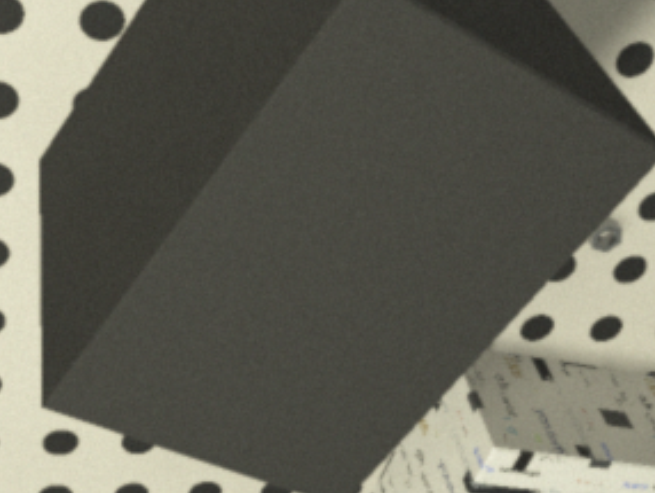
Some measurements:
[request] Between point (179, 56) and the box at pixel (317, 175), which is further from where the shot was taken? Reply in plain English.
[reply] I think point (179, 56).
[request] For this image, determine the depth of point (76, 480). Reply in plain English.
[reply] Around 403 mm.
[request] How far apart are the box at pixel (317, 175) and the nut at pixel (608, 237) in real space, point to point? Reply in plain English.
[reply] Approximately 180 mm.
